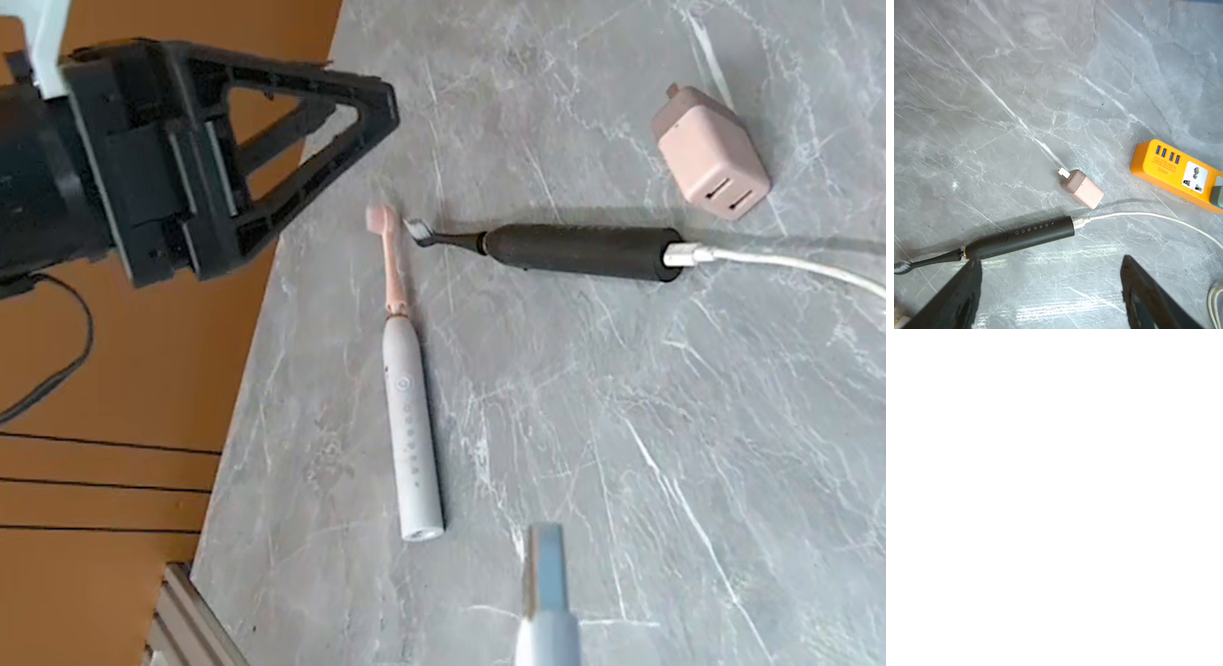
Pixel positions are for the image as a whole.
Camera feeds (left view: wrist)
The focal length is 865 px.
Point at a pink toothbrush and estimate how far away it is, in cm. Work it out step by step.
Location: (413, 402)
Endpoints: (387, 204), (424, 540)
Span in pixels = √((424 − 387)² + (540 − 204)²) = 338 px
True span ≈ 22.1 cm
Distance from the camera = focal length × true span / span in pixels = 865 × 22.1 / 338 = 56.6 cm
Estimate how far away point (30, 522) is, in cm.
72.0
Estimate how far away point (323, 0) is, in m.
0.771
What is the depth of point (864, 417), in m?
0.342
